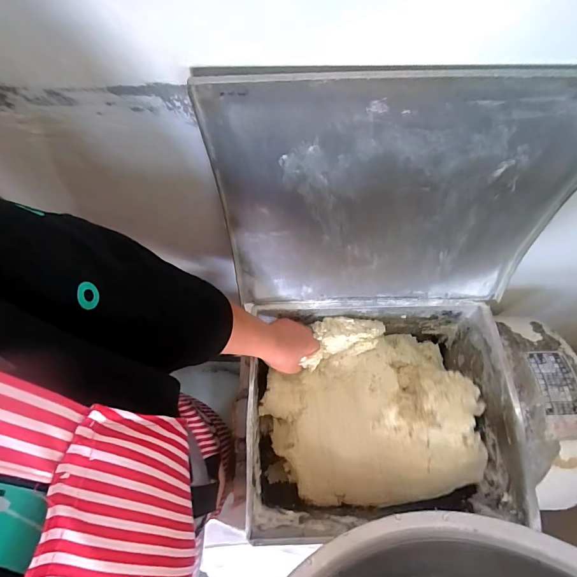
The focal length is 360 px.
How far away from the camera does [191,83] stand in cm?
28.3

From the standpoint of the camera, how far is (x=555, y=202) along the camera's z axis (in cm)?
44.2

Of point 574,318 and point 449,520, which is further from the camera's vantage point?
point 574,318

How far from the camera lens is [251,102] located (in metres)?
0.31

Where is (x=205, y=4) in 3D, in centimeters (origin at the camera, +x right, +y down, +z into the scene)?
(-5.2, -17.8, 22.5)

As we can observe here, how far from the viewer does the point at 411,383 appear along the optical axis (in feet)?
2.15

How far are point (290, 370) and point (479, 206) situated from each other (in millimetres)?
356

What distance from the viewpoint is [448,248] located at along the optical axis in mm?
514

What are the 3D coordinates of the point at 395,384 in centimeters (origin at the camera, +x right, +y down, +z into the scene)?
(17.6, 15.9, 59.1)

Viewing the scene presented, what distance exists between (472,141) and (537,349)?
462mm

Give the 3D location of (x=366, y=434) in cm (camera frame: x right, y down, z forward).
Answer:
(12.2, 22.8, 56.2)

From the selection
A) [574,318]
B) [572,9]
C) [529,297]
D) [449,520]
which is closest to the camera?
[449,520]

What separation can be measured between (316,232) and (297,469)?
38.8 cm

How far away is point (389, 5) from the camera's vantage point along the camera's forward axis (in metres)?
0.28

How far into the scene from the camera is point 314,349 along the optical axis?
1.973 ft

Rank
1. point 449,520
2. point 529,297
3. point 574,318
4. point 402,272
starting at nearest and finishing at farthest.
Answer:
1. point 449,520
2. point 402,272
3. point 529,297
4. point 574,318

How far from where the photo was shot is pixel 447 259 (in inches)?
20.91

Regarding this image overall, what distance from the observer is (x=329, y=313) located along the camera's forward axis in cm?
61.6

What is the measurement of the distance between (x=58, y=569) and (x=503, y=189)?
20.10 inches

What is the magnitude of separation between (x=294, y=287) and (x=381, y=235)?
0.515ft

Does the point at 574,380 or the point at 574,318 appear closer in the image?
the point at 574,380

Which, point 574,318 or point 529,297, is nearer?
point 529,297

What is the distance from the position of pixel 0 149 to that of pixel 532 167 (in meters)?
0.57
